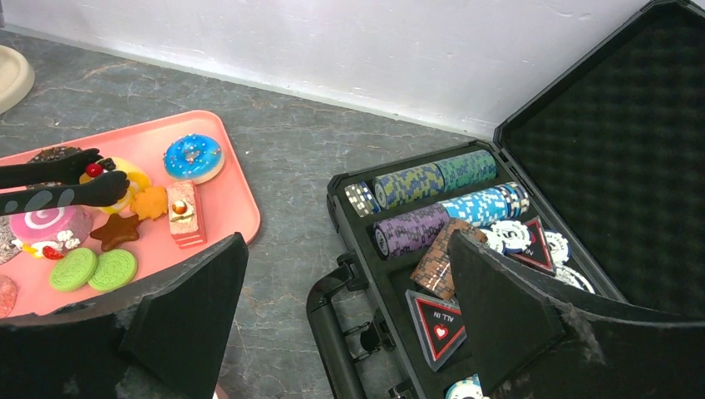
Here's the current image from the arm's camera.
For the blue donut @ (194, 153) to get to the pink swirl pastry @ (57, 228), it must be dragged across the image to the left.
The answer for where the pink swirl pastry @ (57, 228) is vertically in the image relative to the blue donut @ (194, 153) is down.
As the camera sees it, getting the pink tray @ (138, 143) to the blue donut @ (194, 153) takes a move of 3.5 inches to the right, 0.7 inches down and 1.5 inches back.
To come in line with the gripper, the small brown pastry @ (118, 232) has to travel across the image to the right.
